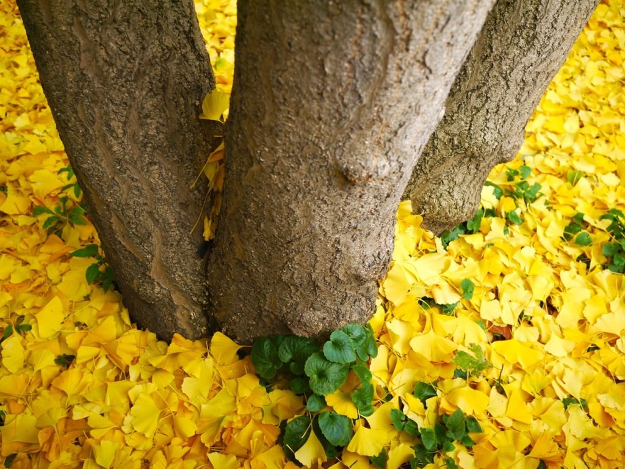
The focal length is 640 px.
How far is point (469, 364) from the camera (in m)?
0.921
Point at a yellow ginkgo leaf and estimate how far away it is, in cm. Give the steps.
Location: (433, 346)
Edges: (410, 341), (453, 350)
Size in pixels = √((453 - 410)² + (350 - 341)²) = 44 px
Actual size ≈ 6.5 cm
Distance from the camera = focal length · actual size / size in pixels = 640 · 6.5 / 44 = 94.5 cm
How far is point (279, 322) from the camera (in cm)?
88.7
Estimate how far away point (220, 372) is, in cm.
92.3
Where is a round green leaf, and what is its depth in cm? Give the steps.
Location: (325, 374)
Edges: (306, 363), (342, 384)
Size in pixels = √((342 - 306)² + (384 - 363)²) = 42 px
Actual size ≈ 5.6 cm
Distance from the camera = focal length · actual size / size in pixels = 640 · 5.6 / 42 = 85.3 cm
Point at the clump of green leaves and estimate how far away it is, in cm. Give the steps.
Location: (318, 381)
Edges: (318, 344), (328, 457)
Size in pixels = √((328 - 318)² + (457 - 344)²) = 113 px
Actual size ≈ 15.4 cm
Distance from the camera = focal length · actual size / size in pixels = 640 · 15.4 / 113 = 87.2 cm
